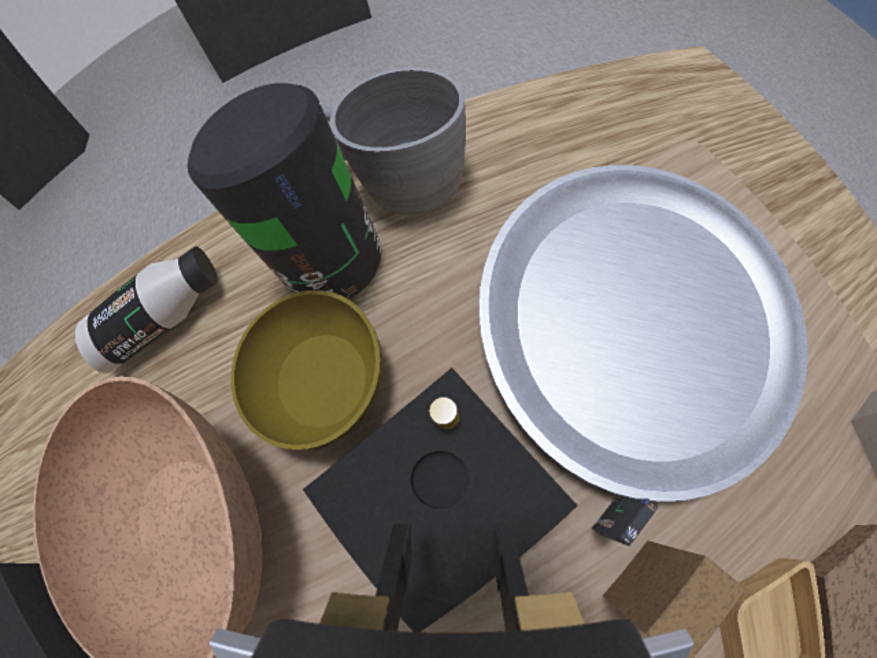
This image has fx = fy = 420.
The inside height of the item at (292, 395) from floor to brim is 28 mm.
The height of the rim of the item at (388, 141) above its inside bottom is 60 mm.
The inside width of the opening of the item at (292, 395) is 80 mm.
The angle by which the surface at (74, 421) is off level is 86 degrees.
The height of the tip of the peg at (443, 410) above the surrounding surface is 16 mm.
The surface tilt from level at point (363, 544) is 0 degrees.
